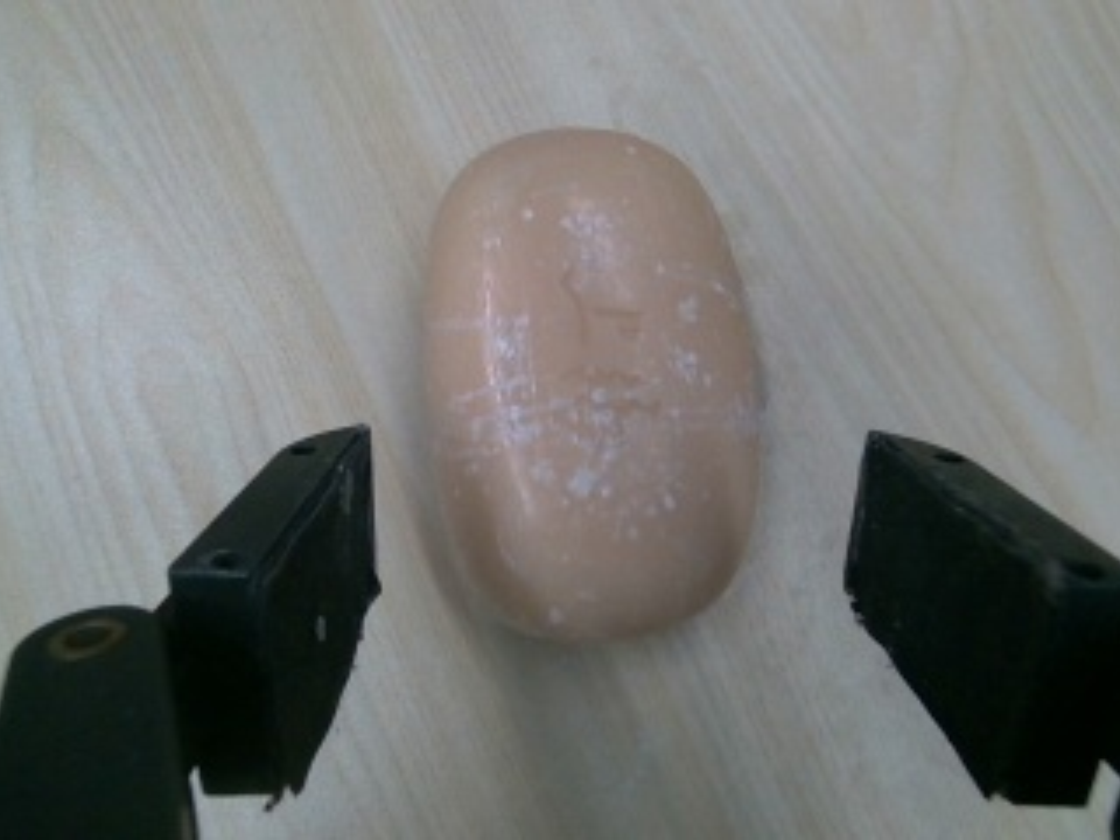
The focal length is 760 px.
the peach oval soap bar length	8.9 centimetres.
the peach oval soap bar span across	5.7 centimetres.
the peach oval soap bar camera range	12.4 centimetres.
